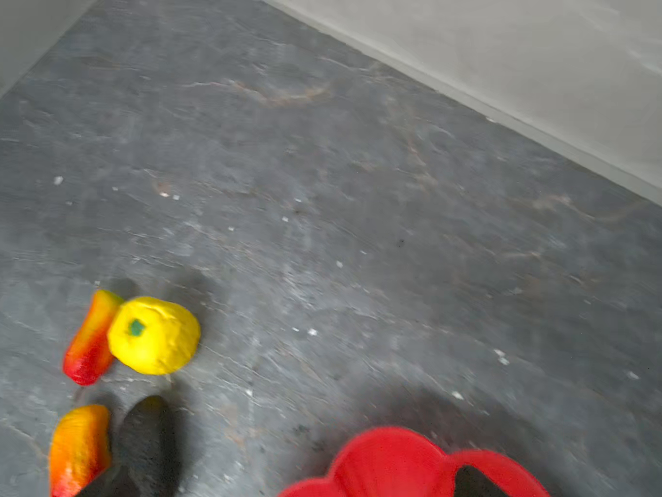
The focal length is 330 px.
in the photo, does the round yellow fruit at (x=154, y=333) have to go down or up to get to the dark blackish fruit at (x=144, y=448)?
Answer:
Down
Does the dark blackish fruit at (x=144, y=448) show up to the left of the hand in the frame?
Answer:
Yes
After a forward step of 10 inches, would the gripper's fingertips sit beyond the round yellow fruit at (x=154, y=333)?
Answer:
Yes
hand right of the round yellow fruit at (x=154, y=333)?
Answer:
Yes
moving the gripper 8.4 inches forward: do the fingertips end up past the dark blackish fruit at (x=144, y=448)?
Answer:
Yes
